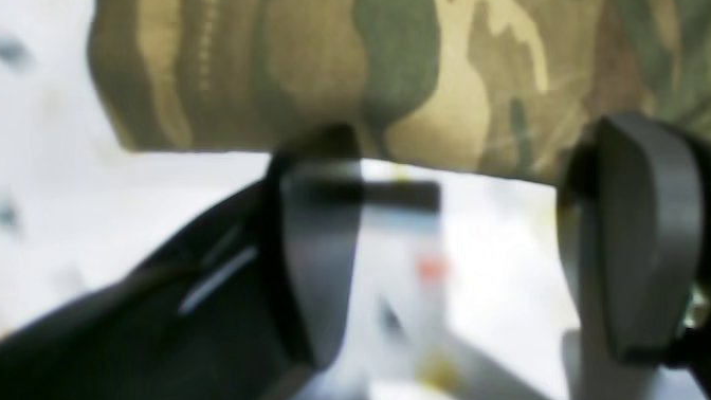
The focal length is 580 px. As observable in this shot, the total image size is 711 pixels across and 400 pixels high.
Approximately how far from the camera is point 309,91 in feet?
0.42

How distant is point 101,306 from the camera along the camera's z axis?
72 millimetres

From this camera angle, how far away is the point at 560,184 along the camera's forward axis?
4.30 inches

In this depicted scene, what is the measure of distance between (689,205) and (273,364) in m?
0.07

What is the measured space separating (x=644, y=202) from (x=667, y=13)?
6.5 centimetres

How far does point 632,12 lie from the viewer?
11.8 centimetres

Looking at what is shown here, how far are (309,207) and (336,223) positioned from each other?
11 millimetres

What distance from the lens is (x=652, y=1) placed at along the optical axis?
11.8 cm

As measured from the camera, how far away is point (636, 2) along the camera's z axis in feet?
0.39

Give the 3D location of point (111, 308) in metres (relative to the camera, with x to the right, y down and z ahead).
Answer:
(-0.026, 0.012, 0.072)

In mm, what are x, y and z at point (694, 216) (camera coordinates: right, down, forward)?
(45, 2, 69)

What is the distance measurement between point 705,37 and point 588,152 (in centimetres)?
4.0

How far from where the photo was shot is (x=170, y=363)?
7.5 centimetres

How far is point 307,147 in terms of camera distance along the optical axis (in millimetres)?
95

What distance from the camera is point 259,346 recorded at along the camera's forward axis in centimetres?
9.0

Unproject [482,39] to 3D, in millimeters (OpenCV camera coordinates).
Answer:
(28, -35, 124)
